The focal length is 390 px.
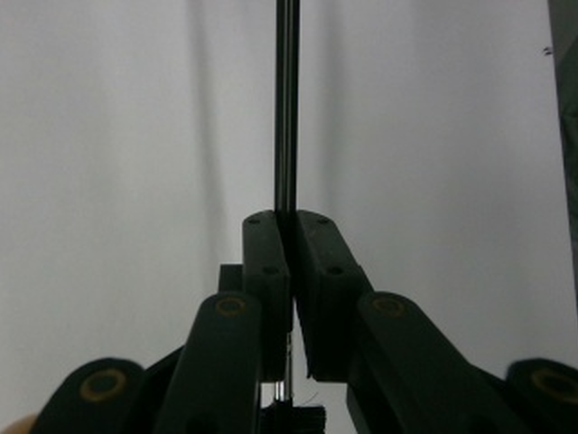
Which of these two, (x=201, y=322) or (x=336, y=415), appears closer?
(x=201, y=322)

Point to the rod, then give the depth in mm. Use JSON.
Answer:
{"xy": [286, 103], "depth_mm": 93}

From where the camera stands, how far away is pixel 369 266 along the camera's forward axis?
15.8 cm

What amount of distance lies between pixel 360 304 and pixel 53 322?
13.7cm

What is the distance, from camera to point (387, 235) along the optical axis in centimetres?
15.8

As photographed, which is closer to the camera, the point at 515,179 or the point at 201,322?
the point at 201,322

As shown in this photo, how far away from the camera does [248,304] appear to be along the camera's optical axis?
6.7cm

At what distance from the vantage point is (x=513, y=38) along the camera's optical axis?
159 millimetres

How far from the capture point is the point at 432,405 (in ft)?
0.158

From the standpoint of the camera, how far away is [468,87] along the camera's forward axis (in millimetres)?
158

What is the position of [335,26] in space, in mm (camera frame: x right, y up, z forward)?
(18, 74, 154)

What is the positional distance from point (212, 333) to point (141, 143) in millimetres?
112

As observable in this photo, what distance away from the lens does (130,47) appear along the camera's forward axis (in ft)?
0.488

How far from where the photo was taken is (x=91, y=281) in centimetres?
15.0

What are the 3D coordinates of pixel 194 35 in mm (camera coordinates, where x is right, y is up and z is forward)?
(-37, 72, 151)

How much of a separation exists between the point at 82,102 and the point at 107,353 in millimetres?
101

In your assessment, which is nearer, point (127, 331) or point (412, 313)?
point (412, 313)

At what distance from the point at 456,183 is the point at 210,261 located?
10.1cm
